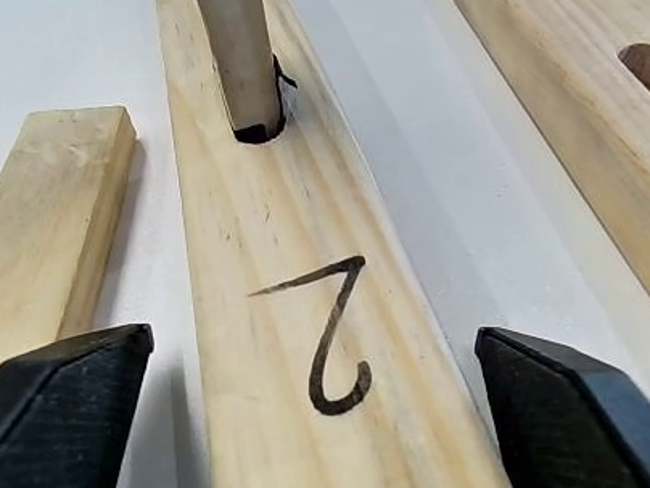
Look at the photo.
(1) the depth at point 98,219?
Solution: about 0.115 metres
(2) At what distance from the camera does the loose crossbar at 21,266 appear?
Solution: about 0.103 metres
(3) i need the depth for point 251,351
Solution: about 0.082 metres
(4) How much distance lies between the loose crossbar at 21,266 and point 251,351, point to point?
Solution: about 0.057 metres
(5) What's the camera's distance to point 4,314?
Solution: about 0.096 metres
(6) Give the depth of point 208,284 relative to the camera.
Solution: about 0.091 metres
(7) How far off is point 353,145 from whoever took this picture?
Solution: about 0.108 metres
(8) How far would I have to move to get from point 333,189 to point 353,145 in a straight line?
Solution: about 0.012 metres
